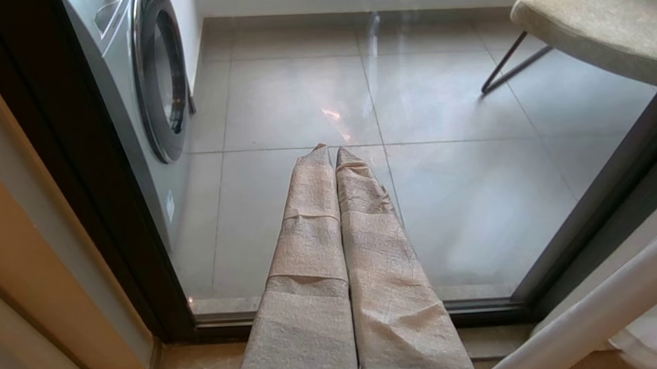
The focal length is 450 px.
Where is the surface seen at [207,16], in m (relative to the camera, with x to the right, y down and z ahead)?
(-0.515, -0.713, 1.926)

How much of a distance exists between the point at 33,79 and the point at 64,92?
1.43 inches

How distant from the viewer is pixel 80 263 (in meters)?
0.725

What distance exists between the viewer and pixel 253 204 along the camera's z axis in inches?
56.07

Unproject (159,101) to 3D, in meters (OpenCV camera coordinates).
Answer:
(-0.388, -0.188, 1.023)

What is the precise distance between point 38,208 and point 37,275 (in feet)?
0.465

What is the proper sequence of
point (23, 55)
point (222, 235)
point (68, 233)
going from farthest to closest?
point (222, 235) > point (68, 233) > point (23, 55)

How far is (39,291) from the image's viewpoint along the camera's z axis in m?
0.721

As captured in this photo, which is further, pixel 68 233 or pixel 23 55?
pixel 68 233

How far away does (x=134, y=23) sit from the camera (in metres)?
0.926

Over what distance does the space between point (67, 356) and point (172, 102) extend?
686mm

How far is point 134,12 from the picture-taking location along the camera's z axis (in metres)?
0.931

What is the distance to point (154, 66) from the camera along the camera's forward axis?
0.996m

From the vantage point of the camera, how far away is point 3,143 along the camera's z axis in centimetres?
54.4

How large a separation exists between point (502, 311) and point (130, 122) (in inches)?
38.94

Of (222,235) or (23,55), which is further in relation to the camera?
(222,235)

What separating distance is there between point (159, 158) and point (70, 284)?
0.434 m

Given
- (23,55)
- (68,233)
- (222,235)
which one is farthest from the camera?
(222,235)

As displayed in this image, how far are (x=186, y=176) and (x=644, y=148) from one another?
115.3 centimetres

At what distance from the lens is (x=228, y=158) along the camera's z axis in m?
1.534

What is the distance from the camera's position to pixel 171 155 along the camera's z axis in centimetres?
113.8

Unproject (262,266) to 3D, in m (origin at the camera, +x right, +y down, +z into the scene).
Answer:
(-0.187, 0.237, 1.279)

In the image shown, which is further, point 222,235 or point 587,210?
point 222,235
